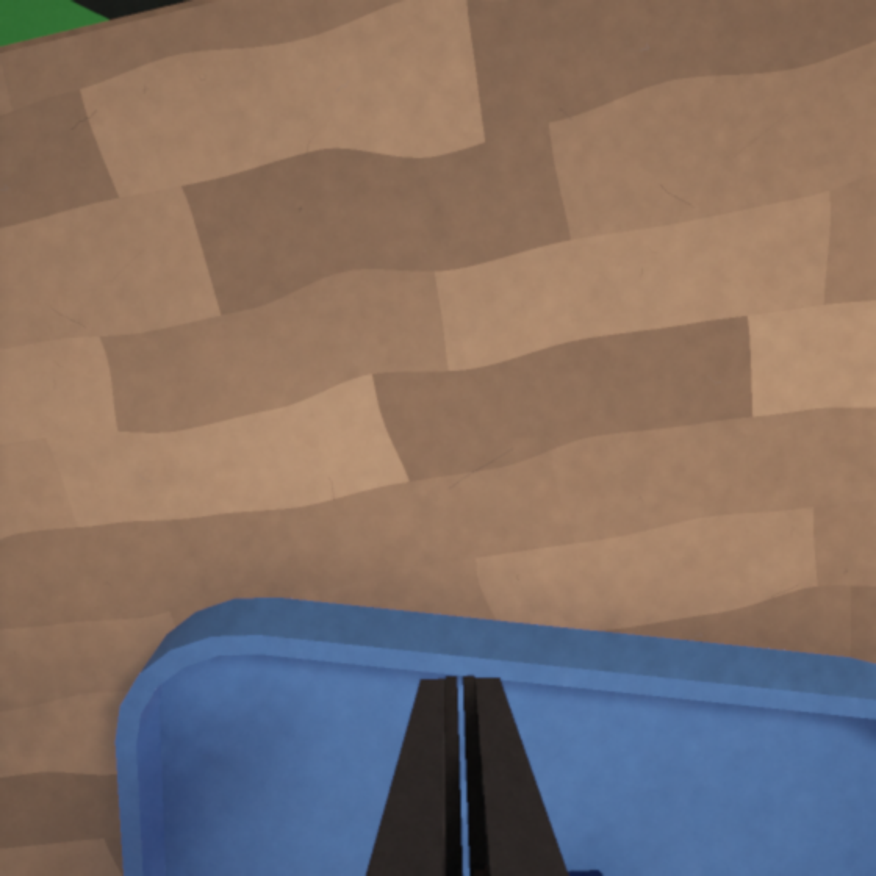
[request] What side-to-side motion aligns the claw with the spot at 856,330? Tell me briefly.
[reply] That's 110 mm right.
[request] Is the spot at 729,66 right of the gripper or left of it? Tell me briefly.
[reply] The spot at 729,66? right.
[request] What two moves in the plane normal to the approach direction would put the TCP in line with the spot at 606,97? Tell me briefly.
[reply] Shift it 37 mm right and 102 mm up.
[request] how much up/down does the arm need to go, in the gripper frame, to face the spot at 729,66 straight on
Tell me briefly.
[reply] Move 109 mm up.
